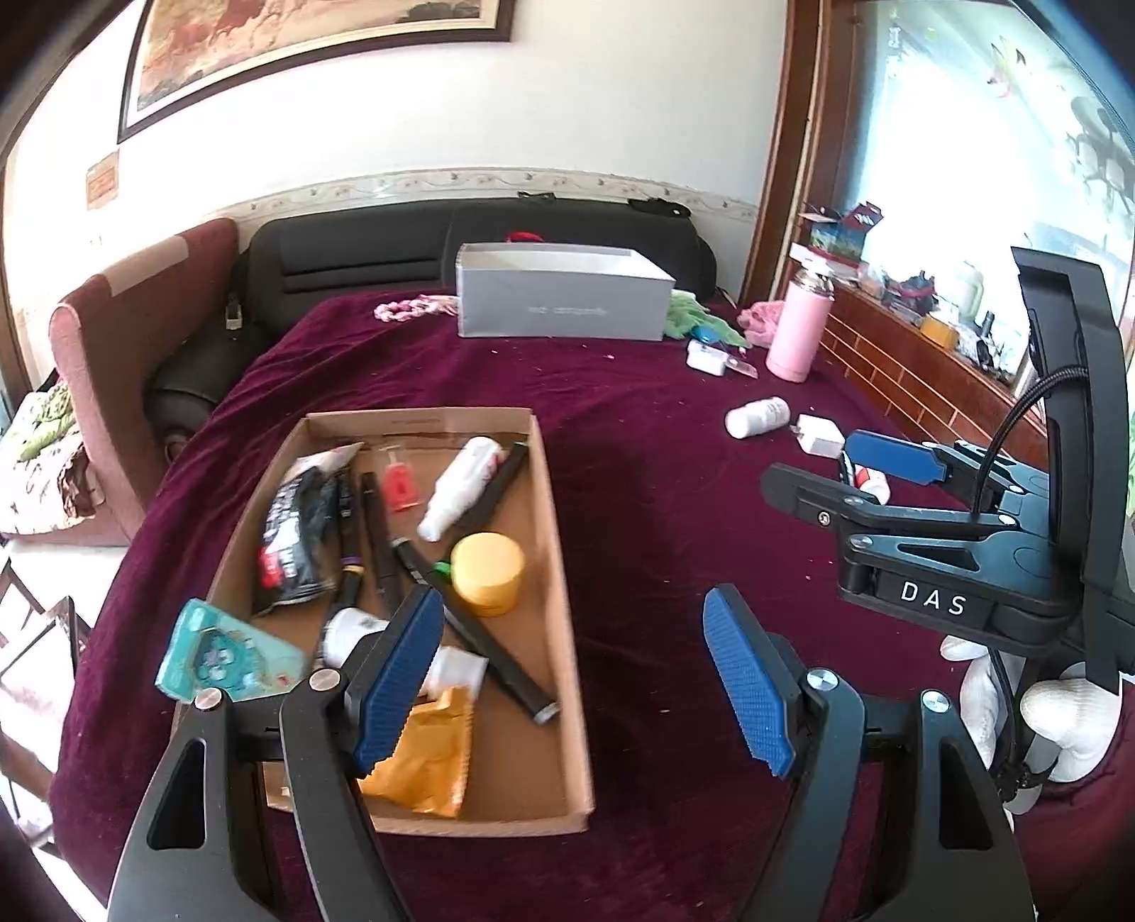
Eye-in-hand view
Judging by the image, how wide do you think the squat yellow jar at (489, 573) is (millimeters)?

~41 mm

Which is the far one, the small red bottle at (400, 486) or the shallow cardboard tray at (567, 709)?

the small red bottle

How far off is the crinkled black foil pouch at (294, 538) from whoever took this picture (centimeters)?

~21.1 cm

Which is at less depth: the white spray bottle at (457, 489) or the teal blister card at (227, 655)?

the teal blister card

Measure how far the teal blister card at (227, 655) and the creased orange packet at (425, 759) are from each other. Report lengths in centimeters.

~10.9 cm

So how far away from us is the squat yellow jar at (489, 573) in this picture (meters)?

~0.225 m

